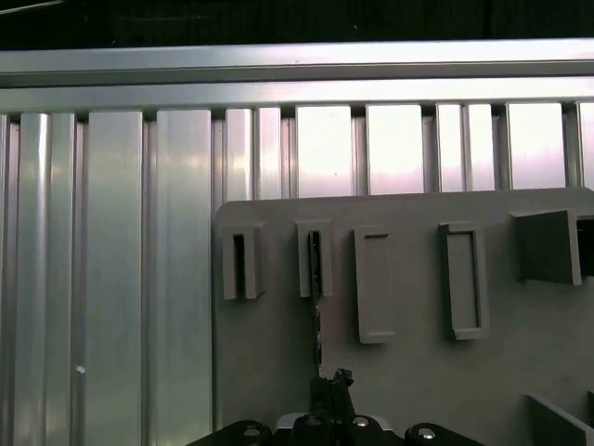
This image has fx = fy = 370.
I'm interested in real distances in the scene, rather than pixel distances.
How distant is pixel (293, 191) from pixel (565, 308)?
Somewhere around 159 millimeters.
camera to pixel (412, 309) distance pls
Approximately 195 millimeters.
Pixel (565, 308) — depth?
Somewhere near 195 millimeters.
